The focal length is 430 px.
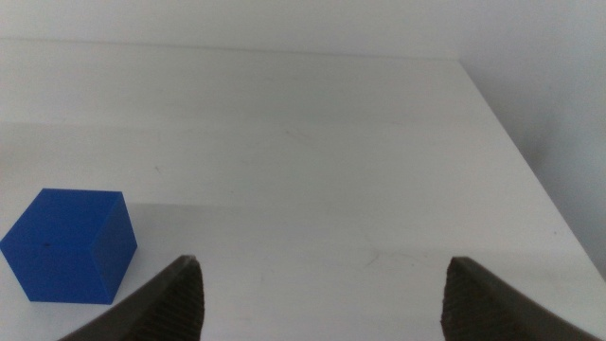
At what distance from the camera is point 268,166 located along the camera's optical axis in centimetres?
39.7

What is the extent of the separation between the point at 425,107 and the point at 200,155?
26.7 centimetres

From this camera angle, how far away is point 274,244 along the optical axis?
31.7cm

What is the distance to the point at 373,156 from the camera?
41.5 cm

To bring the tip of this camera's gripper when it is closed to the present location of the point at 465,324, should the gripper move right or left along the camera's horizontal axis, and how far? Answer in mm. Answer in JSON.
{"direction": "right", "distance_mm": 33}

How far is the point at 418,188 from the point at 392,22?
0.307 m

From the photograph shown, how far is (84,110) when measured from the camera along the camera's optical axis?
0.461 metres

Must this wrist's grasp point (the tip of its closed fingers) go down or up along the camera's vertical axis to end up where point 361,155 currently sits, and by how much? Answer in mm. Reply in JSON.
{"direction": "up", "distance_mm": 45}

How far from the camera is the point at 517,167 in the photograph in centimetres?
40.9

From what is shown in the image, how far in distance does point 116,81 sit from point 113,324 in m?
0.495

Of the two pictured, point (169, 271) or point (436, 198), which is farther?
point (436, 198)

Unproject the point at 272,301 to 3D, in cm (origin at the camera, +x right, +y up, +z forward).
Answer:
(-2.0, -8.5, 27.6)

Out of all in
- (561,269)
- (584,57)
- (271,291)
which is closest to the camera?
(271,291)

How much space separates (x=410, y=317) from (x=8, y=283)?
260mm

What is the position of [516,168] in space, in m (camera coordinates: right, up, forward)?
(0.202, 0.001, 0.408)

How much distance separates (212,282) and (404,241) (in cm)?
14.4

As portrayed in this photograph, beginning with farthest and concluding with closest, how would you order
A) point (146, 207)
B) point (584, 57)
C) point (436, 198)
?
point (584, 57)
point (436, 198)
point (146, 207)

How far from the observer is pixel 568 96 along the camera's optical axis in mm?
576

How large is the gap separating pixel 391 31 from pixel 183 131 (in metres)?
0.331

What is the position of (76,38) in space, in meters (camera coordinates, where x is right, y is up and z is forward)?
(-0.324, 0.187, 0.614)

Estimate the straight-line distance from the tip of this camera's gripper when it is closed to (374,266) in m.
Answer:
0.194

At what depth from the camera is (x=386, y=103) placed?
50.6 cm

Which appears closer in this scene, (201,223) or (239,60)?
(201,223)

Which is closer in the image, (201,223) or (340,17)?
(201,223)

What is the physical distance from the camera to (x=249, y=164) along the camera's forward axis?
397 mm

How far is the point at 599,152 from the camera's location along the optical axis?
0.507m

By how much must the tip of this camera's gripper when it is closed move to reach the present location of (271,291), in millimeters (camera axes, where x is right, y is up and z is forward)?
(-28, -49, 165)
